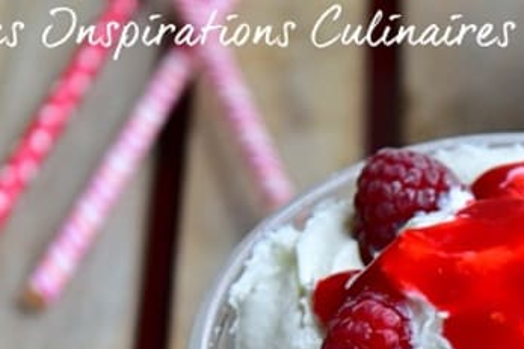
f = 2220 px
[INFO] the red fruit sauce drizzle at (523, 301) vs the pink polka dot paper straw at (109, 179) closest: The red fruit sauce drizzle.
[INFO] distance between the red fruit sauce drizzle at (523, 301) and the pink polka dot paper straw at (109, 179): 18.9 cm.
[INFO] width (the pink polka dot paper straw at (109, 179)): 0.7 cm.
